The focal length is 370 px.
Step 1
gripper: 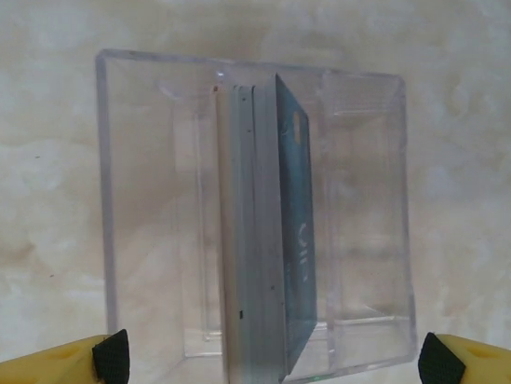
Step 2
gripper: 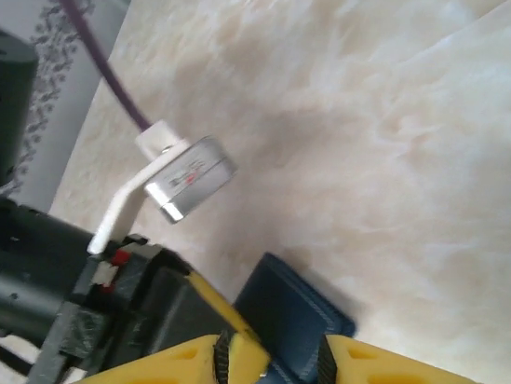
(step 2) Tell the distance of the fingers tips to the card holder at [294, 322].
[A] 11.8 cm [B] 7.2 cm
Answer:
A
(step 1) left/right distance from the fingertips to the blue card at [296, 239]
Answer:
Right: 0.7 cm
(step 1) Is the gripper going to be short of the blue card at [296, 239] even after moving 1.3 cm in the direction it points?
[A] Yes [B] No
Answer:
A
